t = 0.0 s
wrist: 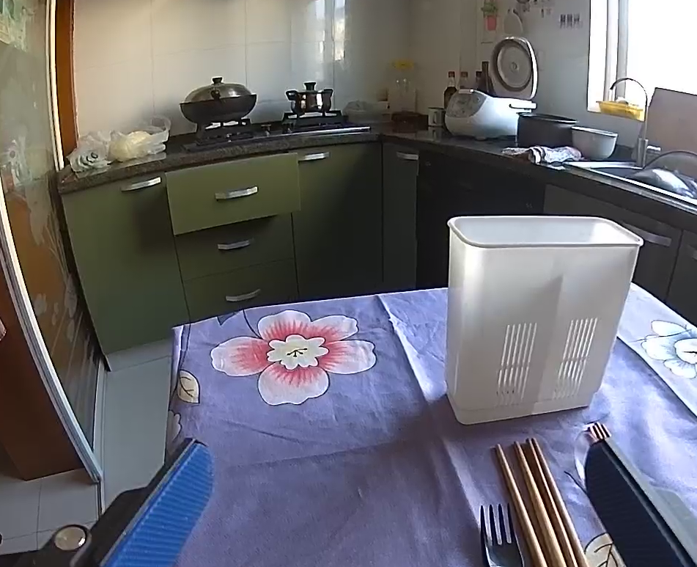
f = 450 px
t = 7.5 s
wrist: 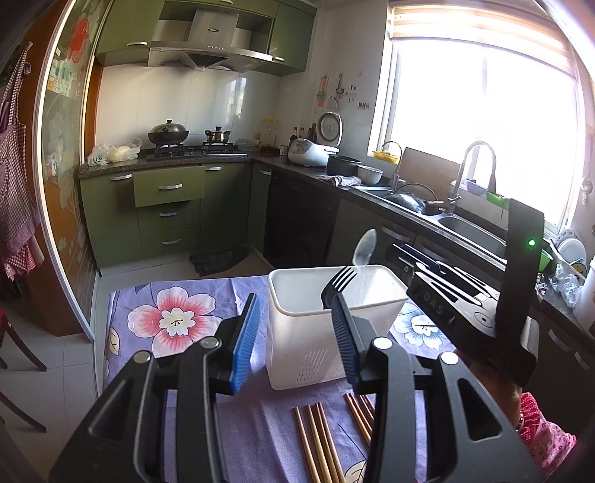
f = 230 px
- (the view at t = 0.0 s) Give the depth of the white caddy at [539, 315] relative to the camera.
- 30.1 centimeters
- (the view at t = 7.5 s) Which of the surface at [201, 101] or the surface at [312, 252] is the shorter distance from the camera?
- the surface at [312, 252]
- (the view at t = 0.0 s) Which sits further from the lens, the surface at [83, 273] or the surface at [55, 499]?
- the surface at [83, 273]
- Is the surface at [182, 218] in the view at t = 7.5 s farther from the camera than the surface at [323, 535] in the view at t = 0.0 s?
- yes
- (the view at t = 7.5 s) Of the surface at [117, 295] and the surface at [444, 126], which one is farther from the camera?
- the surface at [444, 126]
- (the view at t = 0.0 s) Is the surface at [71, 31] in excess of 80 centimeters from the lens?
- yes
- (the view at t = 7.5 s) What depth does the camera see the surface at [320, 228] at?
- 116.7 centimeters
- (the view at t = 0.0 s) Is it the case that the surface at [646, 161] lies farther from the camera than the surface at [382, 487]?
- yes
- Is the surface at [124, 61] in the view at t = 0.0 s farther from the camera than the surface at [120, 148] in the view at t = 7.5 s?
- yes
